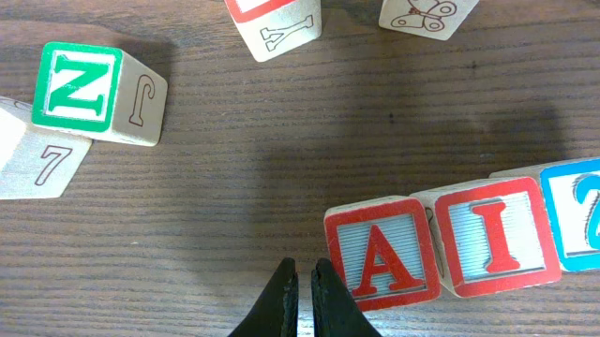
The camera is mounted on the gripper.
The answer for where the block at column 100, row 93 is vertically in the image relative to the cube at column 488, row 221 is up.
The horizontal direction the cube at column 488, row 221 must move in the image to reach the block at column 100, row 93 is left.
